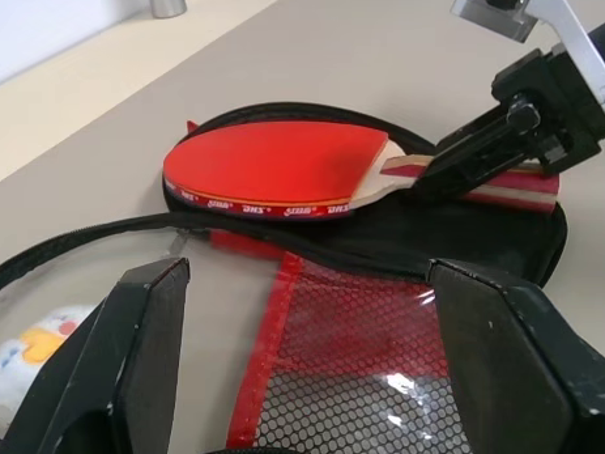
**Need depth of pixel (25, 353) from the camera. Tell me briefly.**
Estimated at 22.3 cm.

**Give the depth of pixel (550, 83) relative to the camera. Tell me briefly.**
I'd estimate 25.5 cm.

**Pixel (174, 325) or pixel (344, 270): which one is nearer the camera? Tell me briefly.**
Pixel (174, 325) sits closer.

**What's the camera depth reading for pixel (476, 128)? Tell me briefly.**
I'd estimate 29.7 cm.

